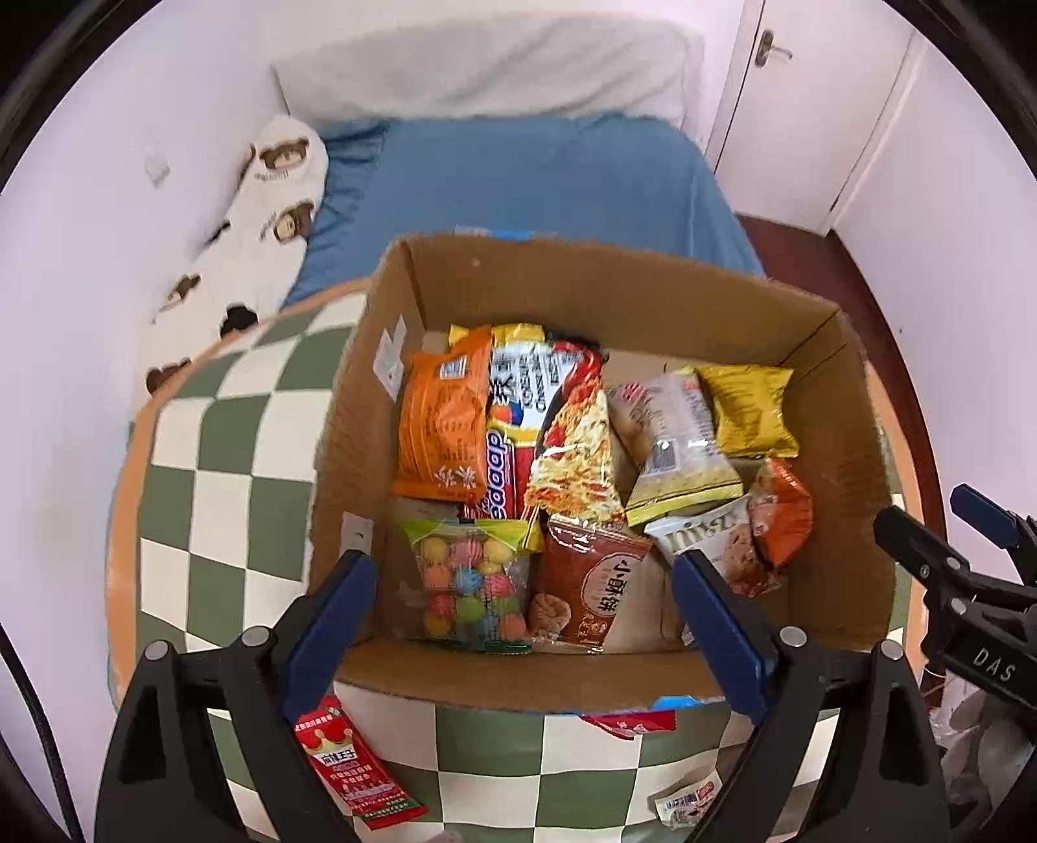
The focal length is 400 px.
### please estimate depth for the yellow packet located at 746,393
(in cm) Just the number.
26.4

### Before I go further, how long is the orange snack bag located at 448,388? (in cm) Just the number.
10.0

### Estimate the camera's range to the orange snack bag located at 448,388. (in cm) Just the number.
24.1

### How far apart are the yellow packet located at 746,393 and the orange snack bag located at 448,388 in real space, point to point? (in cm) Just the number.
21.6

